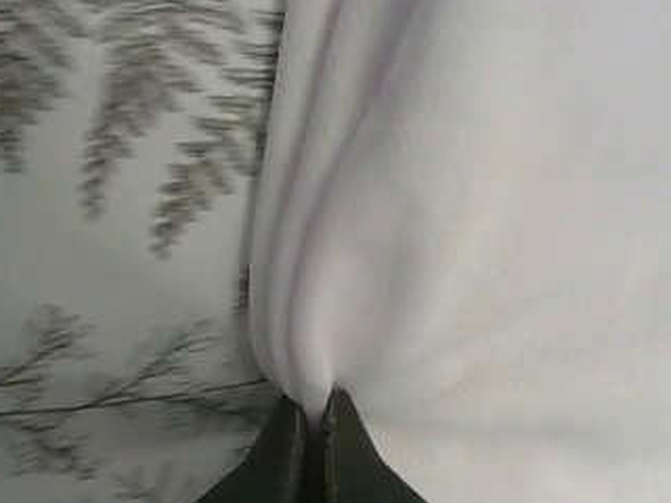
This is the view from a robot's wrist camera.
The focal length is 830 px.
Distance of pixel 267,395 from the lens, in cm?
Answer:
14.8 cm
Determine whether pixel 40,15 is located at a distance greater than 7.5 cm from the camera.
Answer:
yes
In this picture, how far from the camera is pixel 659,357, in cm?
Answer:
18.6 cm
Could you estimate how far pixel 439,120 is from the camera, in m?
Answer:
0.129 m
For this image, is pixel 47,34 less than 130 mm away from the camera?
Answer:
yes
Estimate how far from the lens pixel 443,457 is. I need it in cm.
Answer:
17.0 cm
